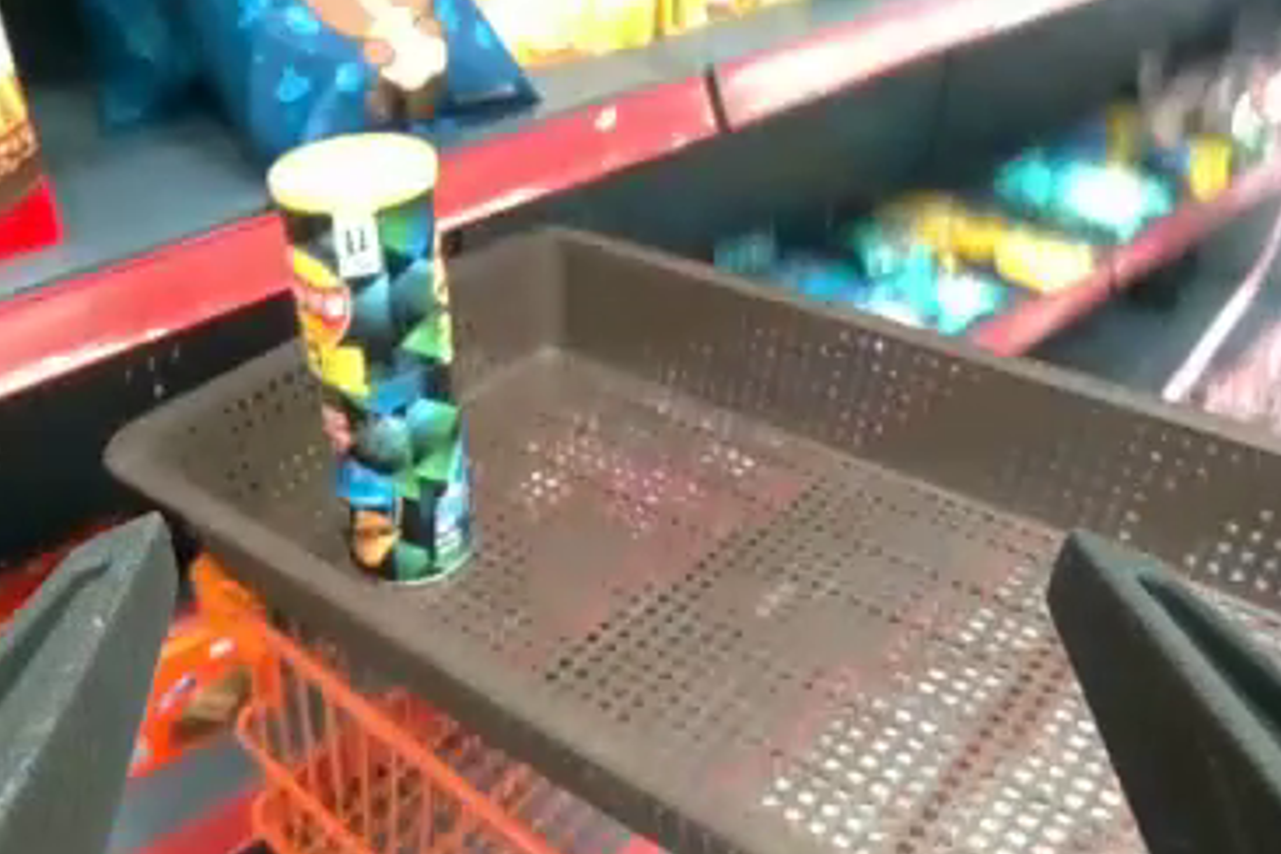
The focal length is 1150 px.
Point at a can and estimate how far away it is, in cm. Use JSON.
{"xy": [400, 488], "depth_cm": 53.3}
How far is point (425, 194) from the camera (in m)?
0.45
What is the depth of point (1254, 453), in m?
0.49
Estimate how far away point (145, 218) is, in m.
0.61
